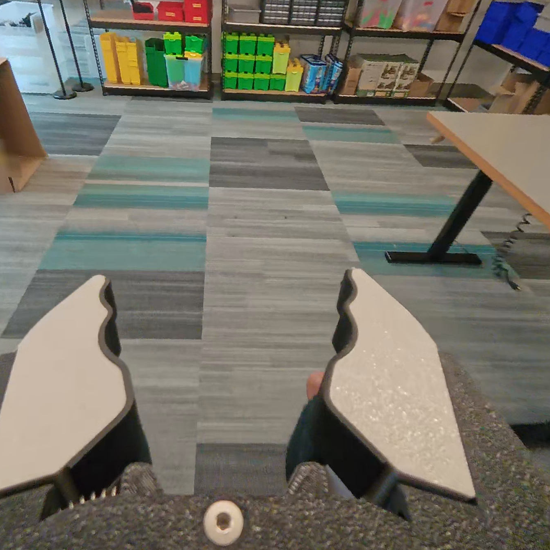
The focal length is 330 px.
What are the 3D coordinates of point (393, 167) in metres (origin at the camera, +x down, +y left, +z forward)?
(-0.900, -0.963, 3.100)

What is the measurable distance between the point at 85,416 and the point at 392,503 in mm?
62

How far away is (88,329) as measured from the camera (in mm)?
86

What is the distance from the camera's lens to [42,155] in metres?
2.463

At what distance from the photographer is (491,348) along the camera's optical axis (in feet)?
5.699

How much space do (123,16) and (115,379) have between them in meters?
4.528

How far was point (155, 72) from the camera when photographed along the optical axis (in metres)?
3.649

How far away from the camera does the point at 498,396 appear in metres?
1.541

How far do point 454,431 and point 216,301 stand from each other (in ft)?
5.423

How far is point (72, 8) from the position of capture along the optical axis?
137.71 inches

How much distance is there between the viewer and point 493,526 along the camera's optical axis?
0.183 ft

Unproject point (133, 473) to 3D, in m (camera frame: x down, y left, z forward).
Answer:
(0.036, 0.026, 0.054)

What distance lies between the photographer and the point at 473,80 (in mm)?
4913

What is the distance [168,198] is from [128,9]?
2757 millimetres

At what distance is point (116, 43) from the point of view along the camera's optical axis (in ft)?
11.344

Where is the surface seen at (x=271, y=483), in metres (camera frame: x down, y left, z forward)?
(0.733, 0.025, 1.116)
